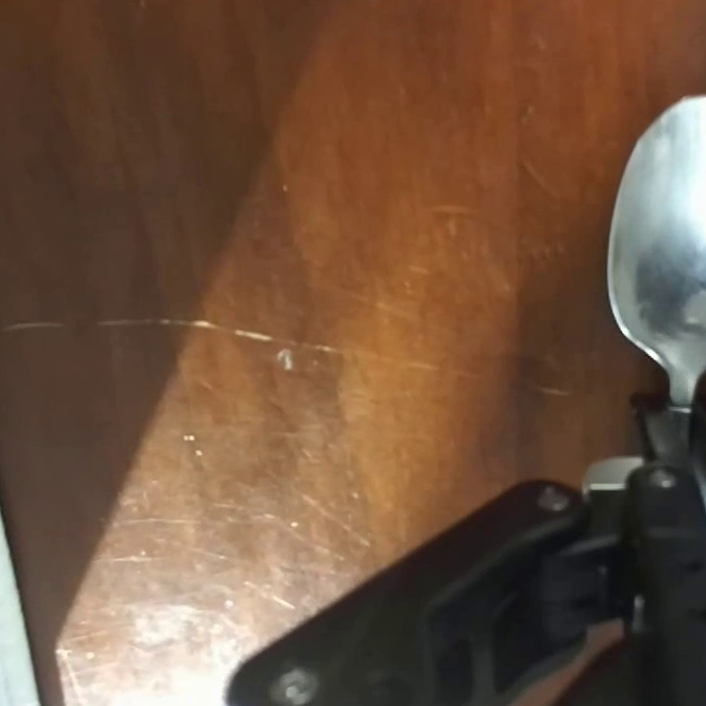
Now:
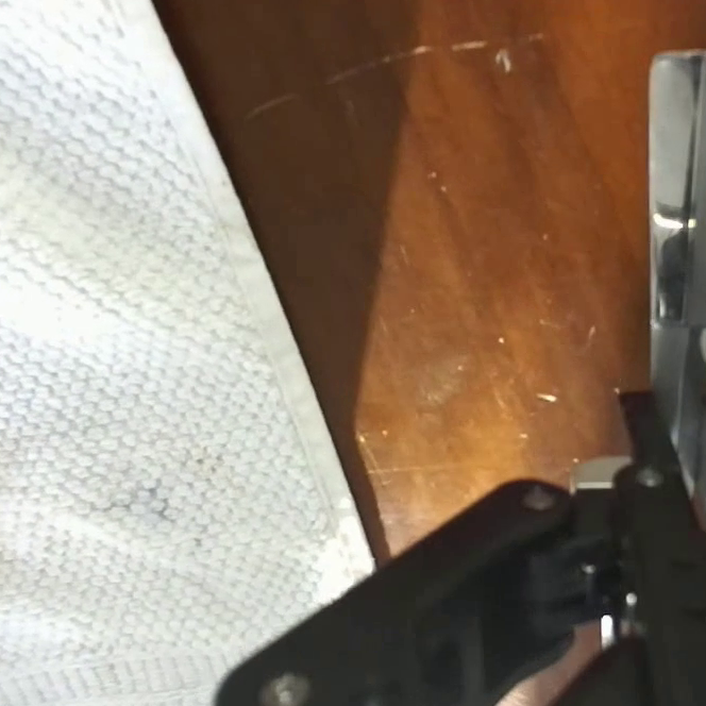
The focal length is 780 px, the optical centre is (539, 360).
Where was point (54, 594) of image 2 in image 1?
out of view
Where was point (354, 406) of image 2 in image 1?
[61, 624]
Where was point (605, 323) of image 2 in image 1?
hidden
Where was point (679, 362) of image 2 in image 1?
moved
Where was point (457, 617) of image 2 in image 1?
on the gripper
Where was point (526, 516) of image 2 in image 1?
on the gripper
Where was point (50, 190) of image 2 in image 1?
out of view
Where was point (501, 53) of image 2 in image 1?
[282, 348]
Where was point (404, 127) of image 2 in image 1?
[167, 384]
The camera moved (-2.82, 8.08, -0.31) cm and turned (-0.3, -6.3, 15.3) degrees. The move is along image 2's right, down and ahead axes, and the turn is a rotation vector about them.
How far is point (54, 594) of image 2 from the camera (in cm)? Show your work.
In image 1: out of view, so can't triangulate
Depth by eye ≈ 24.0 cm
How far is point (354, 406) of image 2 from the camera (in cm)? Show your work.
In image 1: (61, 624)
Lens distortion: small
Without the rotation = (61, 624) rotated by (0.3, 6.3, -15.3) degrees = (251, 705)
Disparity in y = 705 - 406 = 299 px
Pixels from centre = 705 - 360 = 345 px
Depth = (focal length · move down - pixels from centre · move ahead) / disparity = (780 · 8.08 - 345 · (-0.31)) / 299 = (6302.4 - (-106.95)) / 299 = 6409.35 / 299 = 21.4 cm
